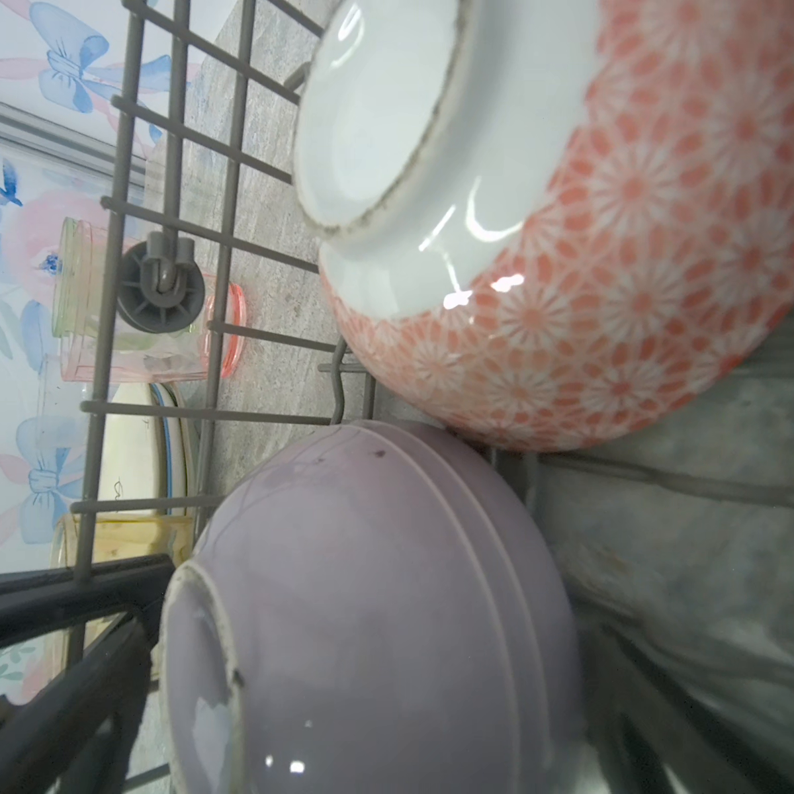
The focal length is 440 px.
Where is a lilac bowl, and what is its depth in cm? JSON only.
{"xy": [368, 649], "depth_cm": 7.7}
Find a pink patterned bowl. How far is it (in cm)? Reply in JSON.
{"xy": [580, 175], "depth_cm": 6.6}
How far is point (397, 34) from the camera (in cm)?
7.3
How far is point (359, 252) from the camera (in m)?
0.083
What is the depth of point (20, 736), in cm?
6.2
